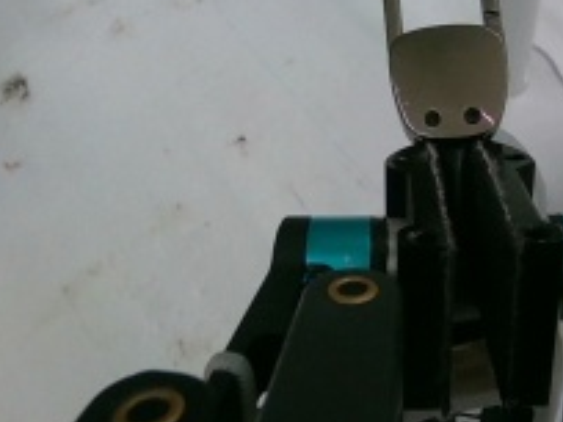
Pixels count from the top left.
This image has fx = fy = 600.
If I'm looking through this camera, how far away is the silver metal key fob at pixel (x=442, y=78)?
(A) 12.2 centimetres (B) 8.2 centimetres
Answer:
(A)
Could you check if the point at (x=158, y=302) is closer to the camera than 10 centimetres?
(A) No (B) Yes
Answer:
(A)
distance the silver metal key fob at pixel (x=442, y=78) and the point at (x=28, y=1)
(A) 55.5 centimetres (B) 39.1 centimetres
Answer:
(B)
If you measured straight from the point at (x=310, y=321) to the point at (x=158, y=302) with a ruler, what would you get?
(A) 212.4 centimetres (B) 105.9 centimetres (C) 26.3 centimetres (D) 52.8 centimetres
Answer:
(C)
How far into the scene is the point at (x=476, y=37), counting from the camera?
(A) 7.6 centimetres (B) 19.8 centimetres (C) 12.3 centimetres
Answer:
(C)
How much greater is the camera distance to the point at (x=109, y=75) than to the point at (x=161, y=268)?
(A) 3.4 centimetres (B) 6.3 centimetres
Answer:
(B)
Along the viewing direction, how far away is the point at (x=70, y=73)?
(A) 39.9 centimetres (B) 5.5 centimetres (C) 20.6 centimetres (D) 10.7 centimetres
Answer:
(A)
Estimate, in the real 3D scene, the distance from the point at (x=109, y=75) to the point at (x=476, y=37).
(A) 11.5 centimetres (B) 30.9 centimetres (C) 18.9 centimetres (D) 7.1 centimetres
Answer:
(B)
